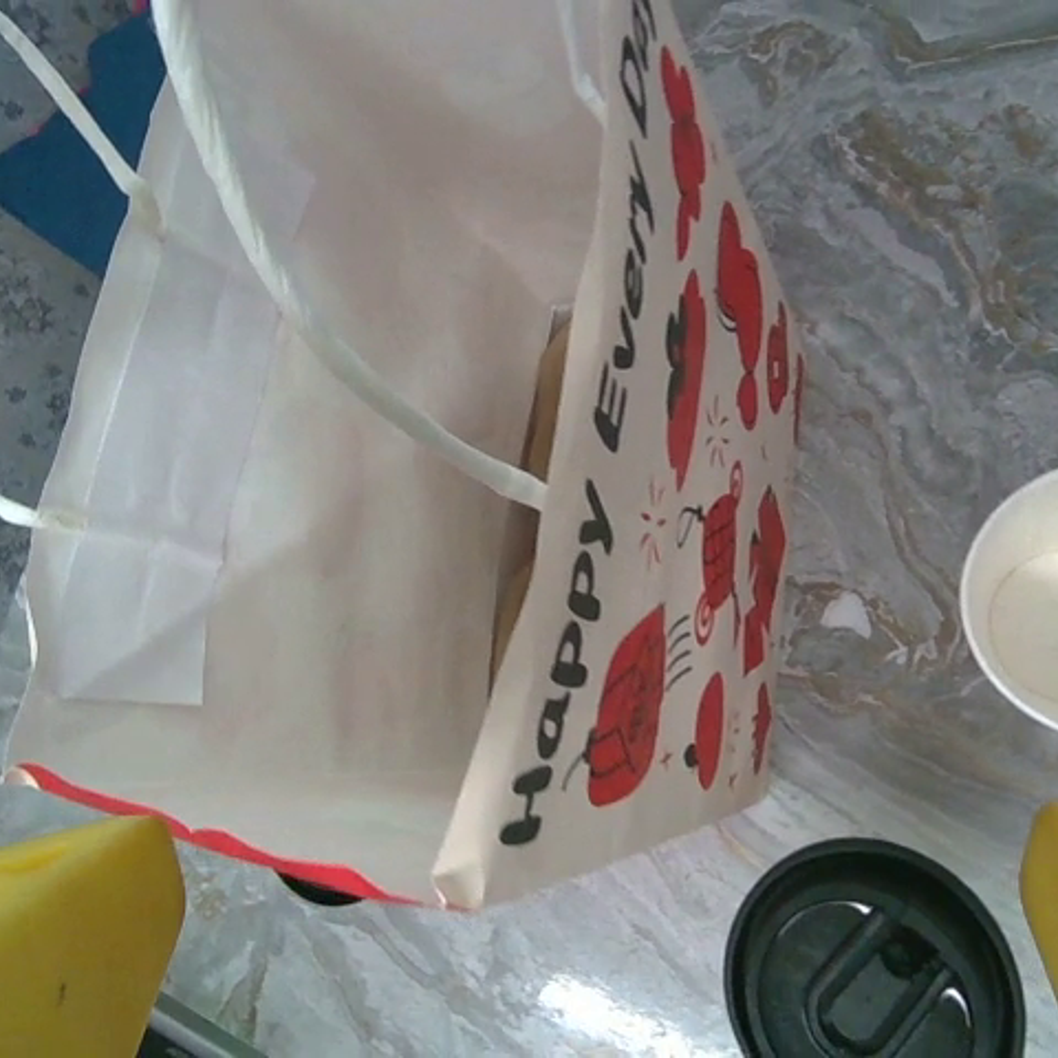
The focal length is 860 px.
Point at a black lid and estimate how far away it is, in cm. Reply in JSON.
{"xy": [867, 953], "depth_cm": 25.4}
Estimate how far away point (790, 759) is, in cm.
37.5
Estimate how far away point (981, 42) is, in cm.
41.0
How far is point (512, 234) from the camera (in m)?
0.341
